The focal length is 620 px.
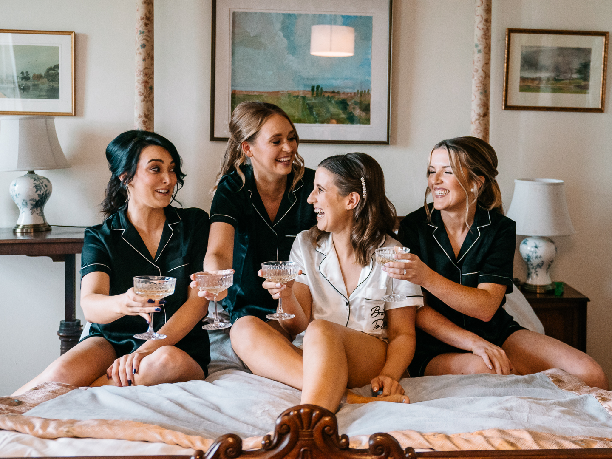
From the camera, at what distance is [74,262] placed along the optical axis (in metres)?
3.01

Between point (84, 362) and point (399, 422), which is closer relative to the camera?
point (399, 422)

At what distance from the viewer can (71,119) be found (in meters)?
3.25

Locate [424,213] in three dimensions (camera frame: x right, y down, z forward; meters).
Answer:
(0.48, -0.06, 2.55)

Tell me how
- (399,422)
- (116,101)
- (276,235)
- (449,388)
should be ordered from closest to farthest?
(399,422) → (449,388) → (276,235) → (116,101)

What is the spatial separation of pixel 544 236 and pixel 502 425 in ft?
5.86

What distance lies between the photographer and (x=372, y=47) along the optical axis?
11.0 feet

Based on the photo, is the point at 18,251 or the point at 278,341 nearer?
the point at 278,341

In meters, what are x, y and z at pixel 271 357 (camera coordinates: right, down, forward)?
(-0.11, 0.42, 2.03)

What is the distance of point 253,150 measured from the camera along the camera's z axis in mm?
2570

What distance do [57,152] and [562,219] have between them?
2543 millimetres

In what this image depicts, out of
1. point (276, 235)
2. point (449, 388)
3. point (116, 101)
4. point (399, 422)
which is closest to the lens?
point (399, 422)

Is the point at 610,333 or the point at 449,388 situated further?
the point at 610,333

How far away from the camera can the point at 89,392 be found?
1.85 metres

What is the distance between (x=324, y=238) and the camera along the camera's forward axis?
2.37 metres

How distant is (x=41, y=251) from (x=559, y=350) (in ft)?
7.30

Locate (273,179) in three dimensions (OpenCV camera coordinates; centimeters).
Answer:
(-14, -21, 261)

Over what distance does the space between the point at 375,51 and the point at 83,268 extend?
1951mm

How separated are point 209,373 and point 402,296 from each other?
753mm

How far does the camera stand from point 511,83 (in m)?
3.44

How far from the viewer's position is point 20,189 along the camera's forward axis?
9.78 ft

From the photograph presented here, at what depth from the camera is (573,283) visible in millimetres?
3583

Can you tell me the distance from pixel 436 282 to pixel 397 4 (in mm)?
1853
